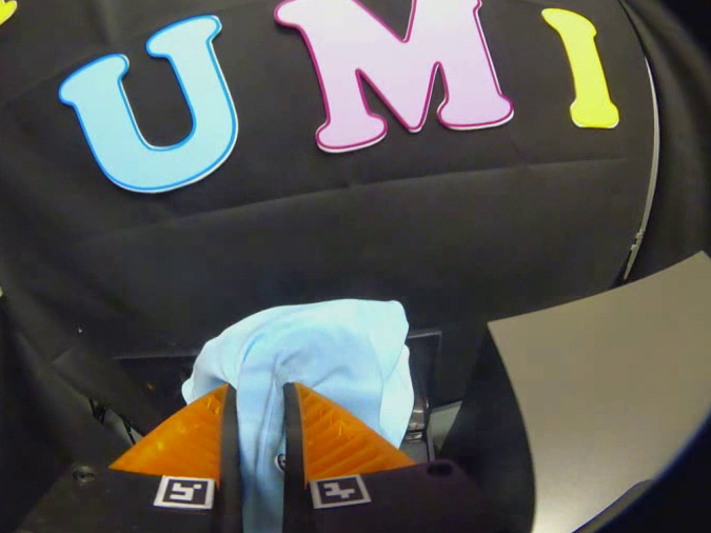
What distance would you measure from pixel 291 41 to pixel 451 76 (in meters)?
0.267

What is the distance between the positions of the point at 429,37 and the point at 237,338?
573 millimetres

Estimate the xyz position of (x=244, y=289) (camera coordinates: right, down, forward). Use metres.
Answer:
(-0.212, 0.052, 0.642)

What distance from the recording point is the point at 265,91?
0.456 m

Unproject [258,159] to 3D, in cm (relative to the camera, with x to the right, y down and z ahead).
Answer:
(-15.0, -19.9, 51.6)

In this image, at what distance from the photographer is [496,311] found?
0.759 m

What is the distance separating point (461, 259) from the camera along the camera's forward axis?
2.191 ft

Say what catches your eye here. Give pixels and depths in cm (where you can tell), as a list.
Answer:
- pale blue cloth (311,354): 14.9 cm
- grey panel (610,385)

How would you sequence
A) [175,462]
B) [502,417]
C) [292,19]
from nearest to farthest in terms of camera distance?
[175,462]
[502,417]
[292,19]

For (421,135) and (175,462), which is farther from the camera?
(421,135)

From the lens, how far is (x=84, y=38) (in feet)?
1.055

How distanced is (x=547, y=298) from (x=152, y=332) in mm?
957

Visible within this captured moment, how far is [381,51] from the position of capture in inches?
17.53

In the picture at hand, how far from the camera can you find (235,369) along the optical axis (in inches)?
5.44

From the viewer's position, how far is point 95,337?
68.1 cm

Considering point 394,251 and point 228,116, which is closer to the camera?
point 228,116

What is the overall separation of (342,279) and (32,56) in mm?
815

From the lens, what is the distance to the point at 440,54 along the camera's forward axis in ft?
1.494
